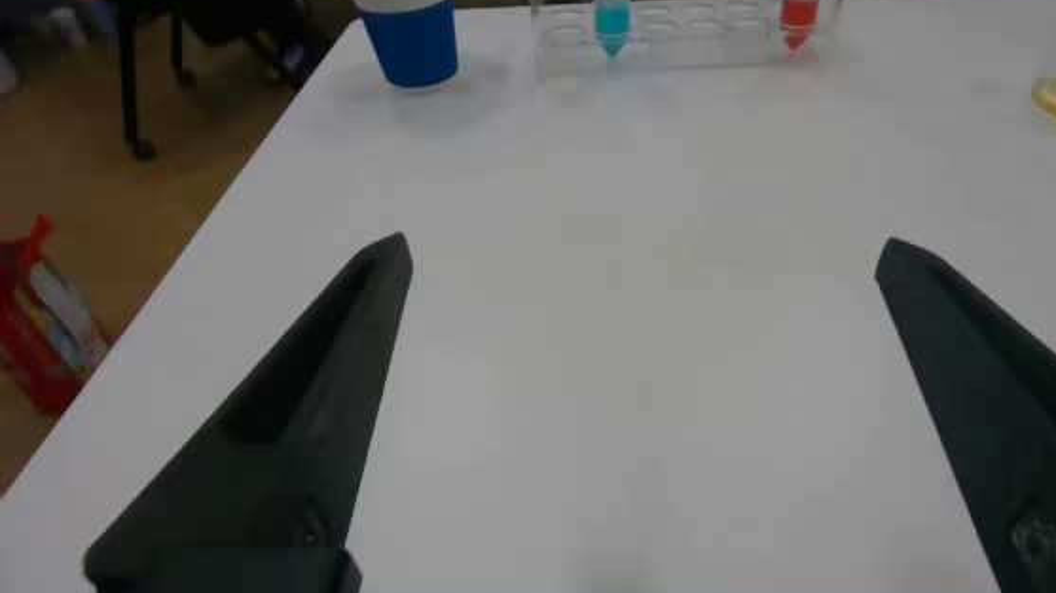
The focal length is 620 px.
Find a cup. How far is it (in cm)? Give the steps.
Pixel: (406, 35)
Opposite edges: (364, 22), (451, 15)
Apparent span = √((451 - 364)² + (22 - 15)²) = 87 px
Physical span ≈ 6.2 cm
Distance from the camera = focal length · physical span / apparent span = 620 · 6.2 / 87 = 44.2 cm
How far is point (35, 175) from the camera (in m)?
1.792
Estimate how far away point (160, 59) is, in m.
2.374
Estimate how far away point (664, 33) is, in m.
0.505
